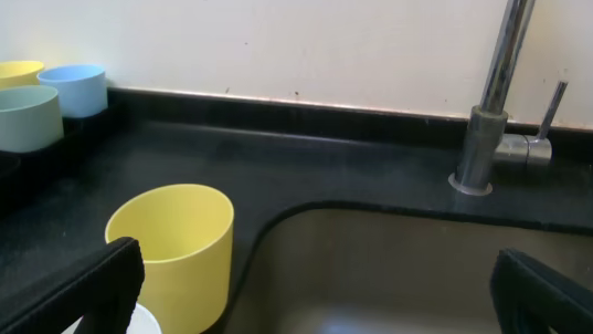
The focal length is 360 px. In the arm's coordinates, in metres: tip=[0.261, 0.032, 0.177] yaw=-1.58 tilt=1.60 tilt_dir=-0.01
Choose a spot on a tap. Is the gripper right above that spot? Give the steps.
Tap: at (511, 68)
Spot straight below the gripper: below the image
Offset right in the image ≈ 0.179 m
Offset up in the image ≈ 0.264 m
Image right, in the arm's axes = (cos(yaw), sin(yaw)) = (cos(-1.58), sin(-1.58)) = (-0.009, -1.000)
Image up, in the arm's axes = (-sin(yaw), cos(yaw)) = (1.000, -0.009)
Move = offset right * image right + offset up * image up = 0.179 * (-0.009, -1.000) + 0.264 * (1.000, -0.009) = (0.262, -0.181) m
Target = tip + move = (0.261, 0.032) + (0.262, -0.181) = (0.523, -0.149) m
Length of the move = sqrt(0.262^2 + (-0.181)^2) = 0.318 m
Lined up (within 0.02 m)? 0.318 >= 0.02, so no
